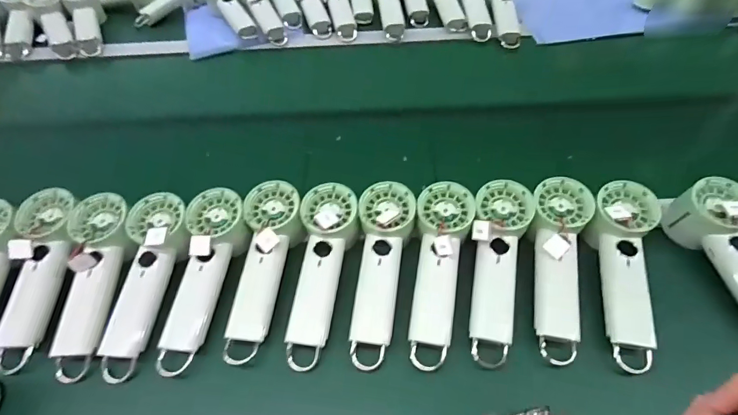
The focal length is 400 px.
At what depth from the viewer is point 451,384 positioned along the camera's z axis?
0.387 metres

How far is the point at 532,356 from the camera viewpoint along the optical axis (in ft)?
1.297

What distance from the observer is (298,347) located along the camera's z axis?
403 millimetres

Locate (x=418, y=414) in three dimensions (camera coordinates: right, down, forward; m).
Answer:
(0.047, 0.197, 0.380)

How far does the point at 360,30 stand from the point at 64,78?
601 mm

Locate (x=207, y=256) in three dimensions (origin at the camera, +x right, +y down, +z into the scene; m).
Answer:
(-0.178, 0.054, 0.438)

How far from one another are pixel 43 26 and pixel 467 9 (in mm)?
830

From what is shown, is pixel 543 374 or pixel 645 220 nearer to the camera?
pixel 543 374

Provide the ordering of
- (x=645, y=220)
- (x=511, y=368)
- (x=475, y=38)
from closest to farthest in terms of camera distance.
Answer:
1. (x=511, y=368)
2. (x=645, y=220)
3. (x=475, y=38)

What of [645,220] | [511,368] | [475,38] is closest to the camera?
[511,368]

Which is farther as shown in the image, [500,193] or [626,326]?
[500,193]

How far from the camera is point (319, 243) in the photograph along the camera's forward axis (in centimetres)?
44.4

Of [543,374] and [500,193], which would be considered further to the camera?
[500,193]

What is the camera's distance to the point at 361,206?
0.448 meters

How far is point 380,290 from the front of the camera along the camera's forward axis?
42.3 centimetres

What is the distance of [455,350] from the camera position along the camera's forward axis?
39.7 centimetres

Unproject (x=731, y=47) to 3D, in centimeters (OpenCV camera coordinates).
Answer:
(73.6, -32.5, 80.8)

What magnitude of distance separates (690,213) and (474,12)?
520 mm

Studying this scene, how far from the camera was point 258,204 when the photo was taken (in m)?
0.466

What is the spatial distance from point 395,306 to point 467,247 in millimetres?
104

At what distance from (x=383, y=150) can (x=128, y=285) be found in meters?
0.372

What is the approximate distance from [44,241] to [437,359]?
0.455m

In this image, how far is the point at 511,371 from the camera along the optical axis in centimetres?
38.9
